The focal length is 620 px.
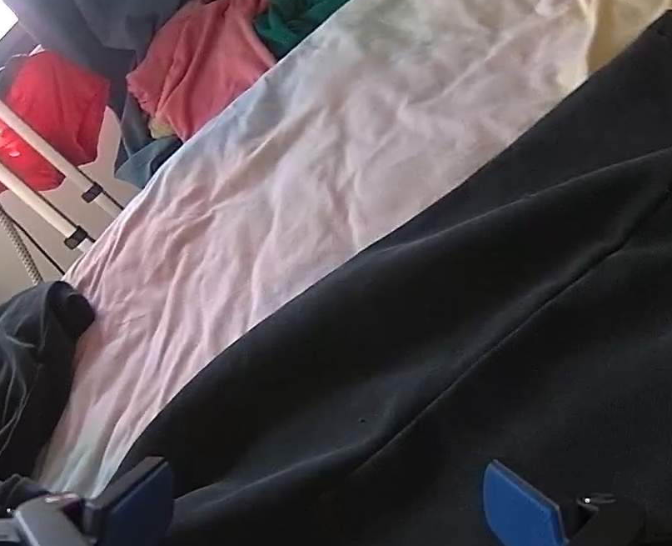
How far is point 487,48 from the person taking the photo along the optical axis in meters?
0.453

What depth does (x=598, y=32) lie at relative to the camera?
38.4cm

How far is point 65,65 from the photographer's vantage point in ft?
3.797

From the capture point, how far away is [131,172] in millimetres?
1356

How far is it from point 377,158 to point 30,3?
48.44 inches

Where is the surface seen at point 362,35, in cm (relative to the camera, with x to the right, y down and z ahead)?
(2.6, -23.7, 58.6)

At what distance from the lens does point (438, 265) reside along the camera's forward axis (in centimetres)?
28.1

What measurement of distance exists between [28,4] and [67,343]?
1103 millimetres

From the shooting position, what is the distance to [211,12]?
1.269 m

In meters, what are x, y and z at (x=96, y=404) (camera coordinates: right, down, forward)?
(-0.192, 0.103, 0.463)

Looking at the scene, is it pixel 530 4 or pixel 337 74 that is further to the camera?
pixel 337 74

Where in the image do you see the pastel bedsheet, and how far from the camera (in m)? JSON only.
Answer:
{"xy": [402, 80], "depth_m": 0.491}

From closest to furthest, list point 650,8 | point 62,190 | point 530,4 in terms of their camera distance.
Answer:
point 650,8, point 530,4, point 62,190

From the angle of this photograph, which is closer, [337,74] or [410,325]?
[410,325]

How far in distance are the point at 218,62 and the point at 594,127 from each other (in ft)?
3.491

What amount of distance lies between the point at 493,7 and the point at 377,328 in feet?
1.135

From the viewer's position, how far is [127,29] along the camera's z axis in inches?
52.65

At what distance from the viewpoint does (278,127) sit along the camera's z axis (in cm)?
55.5
